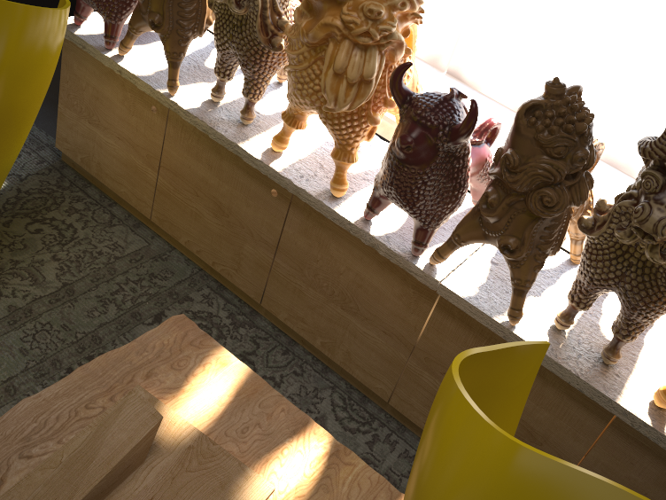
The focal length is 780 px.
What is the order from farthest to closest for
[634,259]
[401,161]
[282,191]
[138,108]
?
[138,108]
[282,191]
[401,161]
[634,259]

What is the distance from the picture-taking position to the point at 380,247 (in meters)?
1.84

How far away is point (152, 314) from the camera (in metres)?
2.19

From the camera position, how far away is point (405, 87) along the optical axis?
64.3 inches

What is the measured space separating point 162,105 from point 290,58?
1.79ft

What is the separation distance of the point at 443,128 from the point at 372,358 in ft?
2.35

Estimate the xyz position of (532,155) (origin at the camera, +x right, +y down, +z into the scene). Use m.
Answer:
(0.38, -0.18, 1.51)

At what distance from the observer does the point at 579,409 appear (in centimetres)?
174

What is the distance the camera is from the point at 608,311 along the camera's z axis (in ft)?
6.14

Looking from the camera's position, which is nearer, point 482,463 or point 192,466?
point 482,463

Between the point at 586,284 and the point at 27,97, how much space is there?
1.25 metres

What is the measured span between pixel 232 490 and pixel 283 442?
0.54ft

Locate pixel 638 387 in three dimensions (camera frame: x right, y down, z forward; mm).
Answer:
(648, 291, 1691)

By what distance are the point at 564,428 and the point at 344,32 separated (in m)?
1.00

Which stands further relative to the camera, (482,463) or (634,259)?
(634,259)

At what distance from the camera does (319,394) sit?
2133 millimetres

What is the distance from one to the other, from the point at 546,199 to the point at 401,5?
489mm

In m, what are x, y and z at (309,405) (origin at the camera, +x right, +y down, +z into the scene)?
(-0.06, 0.41, 2.09)

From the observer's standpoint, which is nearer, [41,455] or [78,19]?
[41,455]

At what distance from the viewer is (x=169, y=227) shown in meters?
2.35

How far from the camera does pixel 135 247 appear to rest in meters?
2.37

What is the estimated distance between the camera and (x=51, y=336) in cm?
203

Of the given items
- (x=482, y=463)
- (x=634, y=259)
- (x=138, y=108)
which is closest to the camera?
(x=482, y=463)
